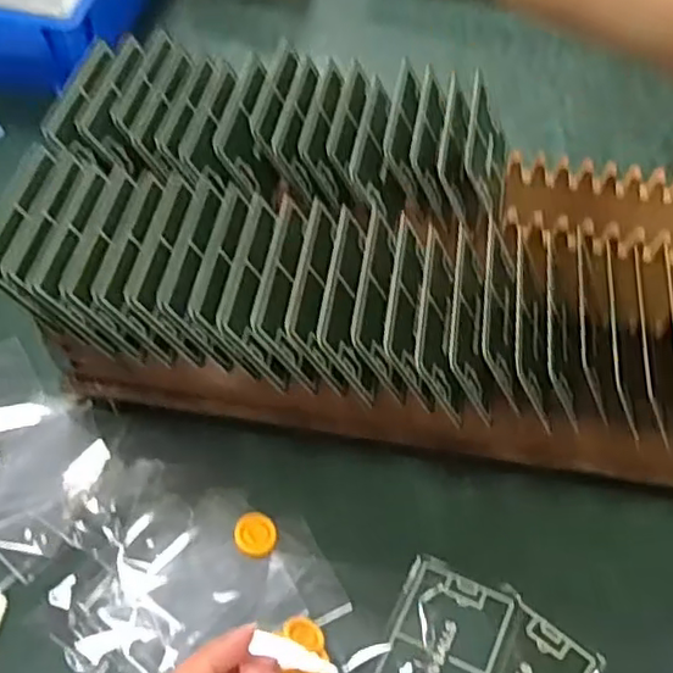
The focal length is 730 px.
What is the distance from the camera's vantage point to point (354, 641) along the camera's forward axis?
1.104 ft

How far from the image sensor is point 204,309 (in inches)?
12.44

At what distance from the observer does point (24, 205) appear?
13.83 inches

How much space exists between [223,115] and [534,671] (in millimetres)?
322

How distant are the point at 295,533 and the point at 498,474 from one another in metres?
0.12

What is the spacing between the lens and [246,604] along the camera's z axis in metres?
0.35

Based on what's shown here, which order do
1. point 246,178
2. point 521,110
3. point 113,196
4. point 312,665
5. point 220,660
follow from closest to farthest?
point 220,660 → point 312,665 → point 113,196 → point 246,178 → point 521,110

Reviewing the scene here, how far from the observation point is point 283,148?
386 millimetres

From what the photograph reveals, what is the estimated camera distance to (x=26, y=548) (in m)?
0.36

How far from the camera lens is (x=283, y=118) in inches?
15.64

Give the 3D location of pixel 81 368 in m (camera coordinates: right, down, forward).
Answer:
(-0.133, 0.018, 0.382)

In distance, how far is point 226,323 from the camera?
313 mm

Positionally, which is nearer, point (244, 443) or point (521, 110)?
point (244, 443)

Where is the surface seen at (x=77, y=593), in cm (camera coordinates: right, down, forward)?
(-12.2, 12.2, 33.6)

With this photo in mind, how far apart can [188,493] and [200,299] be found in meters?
0.12

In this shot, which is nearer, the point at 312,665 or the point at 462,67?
the point at 312,665

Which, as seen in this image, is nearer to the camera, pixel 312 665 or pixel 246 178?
pixel 312 665

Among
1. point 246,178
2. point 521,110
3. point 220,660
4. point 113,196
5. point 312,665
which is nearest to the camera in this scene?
point 220,660

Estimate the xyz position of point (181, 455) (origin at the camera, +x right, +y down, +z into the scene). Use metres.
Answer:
(-0.084, 0.066, 0.393)

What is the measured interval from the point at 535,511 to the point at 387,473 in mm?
82

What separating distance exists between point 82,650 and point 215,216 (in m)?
0.21

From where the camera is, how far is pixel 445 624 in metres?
0.34

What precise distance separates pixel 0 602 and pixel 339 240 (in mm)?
238
